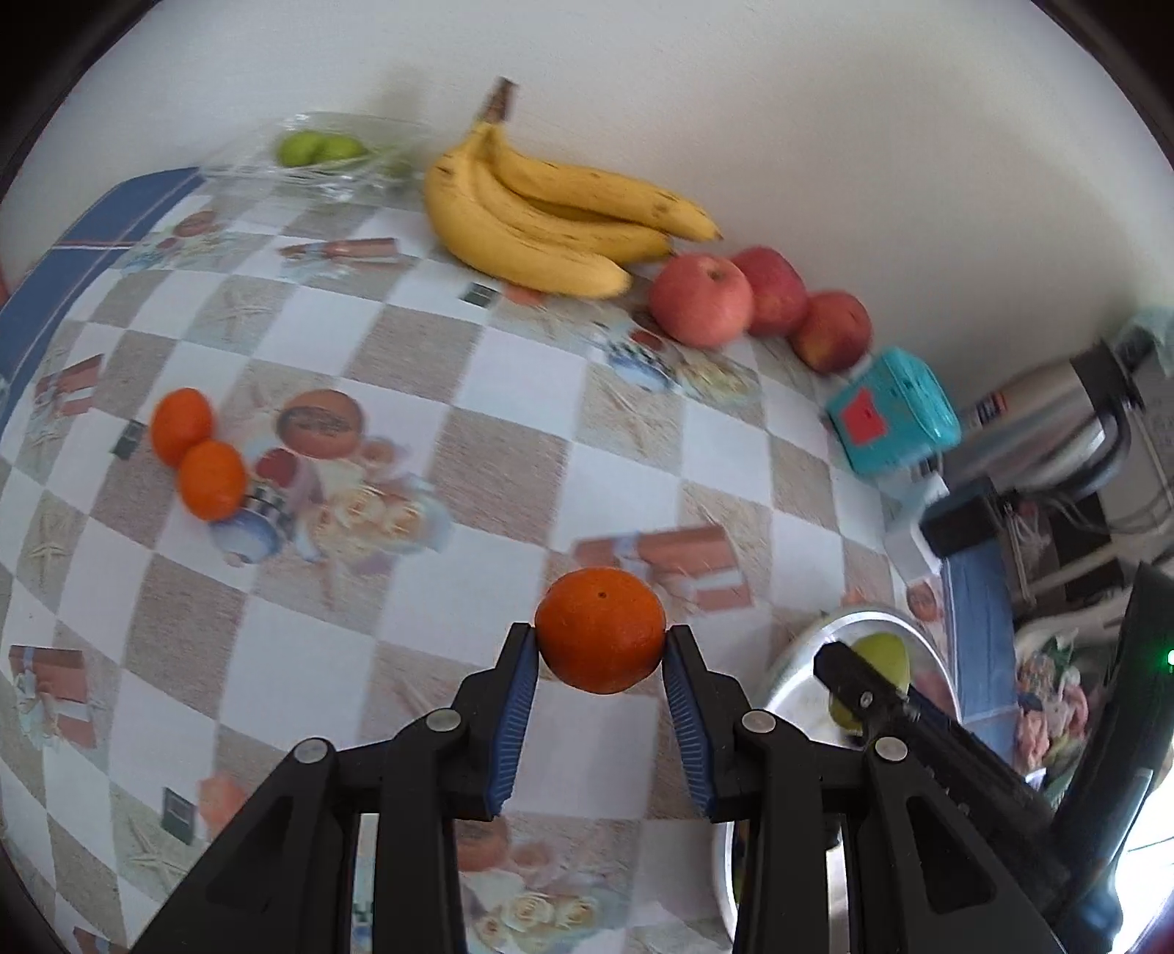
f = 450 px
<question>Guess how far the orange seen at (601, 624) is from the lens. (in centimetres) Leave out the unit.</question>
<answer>10.8</answer>
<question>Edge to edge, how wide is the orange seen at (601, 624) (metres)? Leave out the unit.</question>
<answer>0.033</answer>
